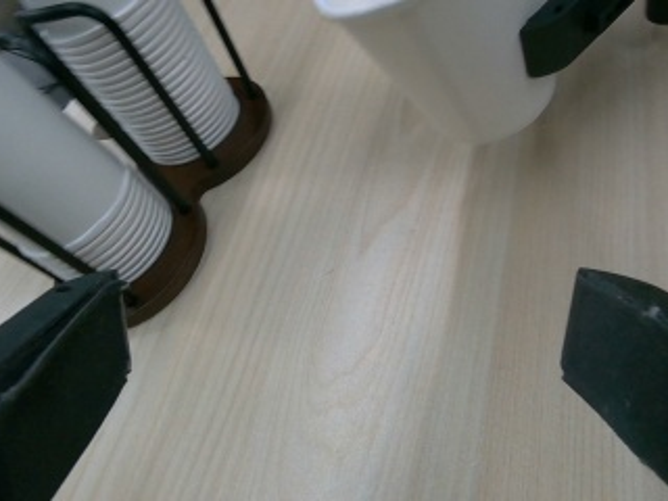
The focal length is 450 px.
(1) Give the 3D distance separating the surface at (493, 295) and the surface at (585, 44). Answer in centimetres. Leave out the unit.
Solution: 10.3
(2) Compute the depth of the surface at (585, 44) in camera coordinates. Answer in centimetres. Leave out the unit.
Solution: 15.5
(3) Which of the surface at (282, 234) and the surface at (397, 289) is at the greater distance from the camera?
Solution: surface at (282, 234)
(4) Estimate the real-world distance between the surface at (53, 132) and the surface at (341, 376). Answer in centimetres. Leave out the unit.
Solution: 17.3
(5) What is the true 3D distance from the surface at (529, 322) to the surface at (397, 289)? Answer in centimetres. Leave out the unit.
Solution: 5.8
